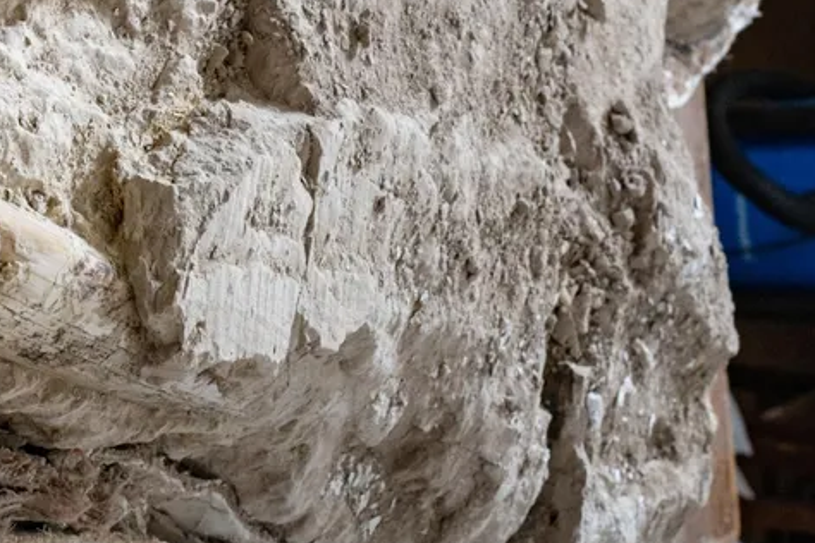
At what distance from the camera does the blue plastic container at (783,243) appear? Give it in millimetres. 3035
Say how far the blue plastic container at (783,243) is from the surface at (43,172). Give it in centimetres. 176.4
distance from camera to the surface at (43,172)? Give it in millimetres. 1532
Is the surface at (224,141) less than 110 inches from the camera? Yes
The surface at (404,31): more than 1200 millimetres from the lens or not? Yes
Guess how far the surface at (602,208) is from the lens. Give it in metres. 2.015
